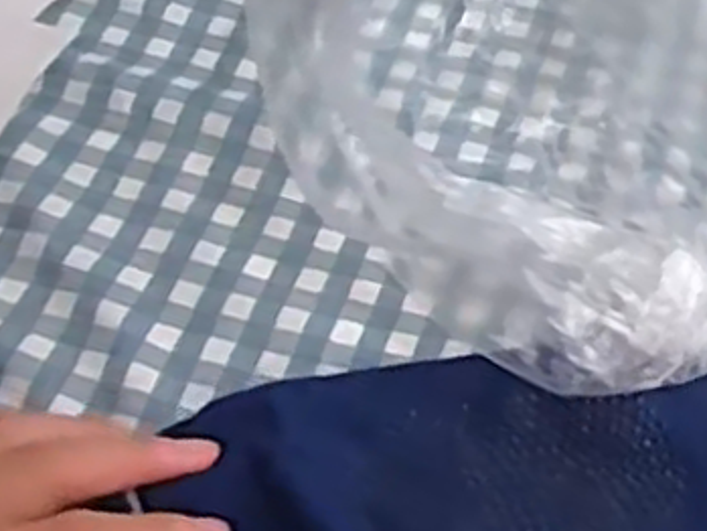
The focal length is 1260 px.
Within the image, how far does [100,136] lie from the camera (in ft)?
1.724

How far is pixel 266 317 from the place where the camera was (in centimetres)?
47.4

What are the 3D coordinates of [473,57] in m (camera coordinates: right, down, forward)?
(0.051, -0.089, 0.537)

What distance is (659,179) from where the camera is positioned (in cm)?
48.5

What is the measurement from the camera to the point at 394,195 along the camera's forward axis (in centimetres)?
49.5

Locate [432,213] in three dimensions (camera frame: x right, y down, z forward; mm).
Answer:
(31, -20, 488)

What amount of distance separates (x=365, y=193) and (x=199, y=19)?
12.6 cm

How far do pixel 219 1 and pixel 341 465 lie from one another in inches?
9.29

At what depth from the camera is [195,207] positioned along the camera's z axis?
0.502m

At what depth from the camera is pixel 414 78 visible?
0.532 meters

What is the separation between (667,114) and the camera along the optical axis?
20.17 inches

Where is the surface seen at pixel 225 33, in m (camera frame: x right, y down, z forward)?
(-0.053, -0.100, 0.556)

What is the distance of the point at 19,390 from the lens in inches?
18.24

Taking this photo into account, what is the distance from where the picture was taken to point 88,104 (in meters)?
0.534
